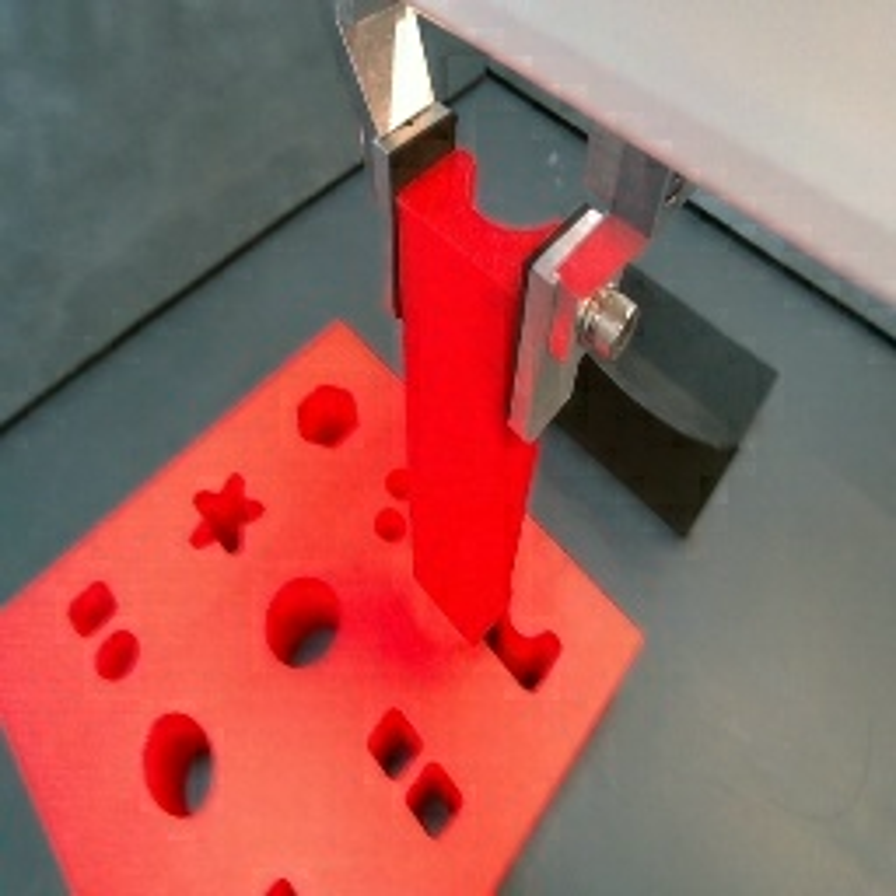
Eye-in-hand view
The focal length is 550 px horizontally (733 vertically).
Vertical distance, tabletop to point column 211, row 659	4.9 centimetres.
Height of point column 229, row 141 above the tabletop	4.9 centimetres.
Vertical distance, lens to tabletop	29.9 centimetres.
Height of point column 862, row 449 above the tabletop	0.0 centimetres.
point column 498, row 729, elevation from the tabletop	4.8 centimetres.
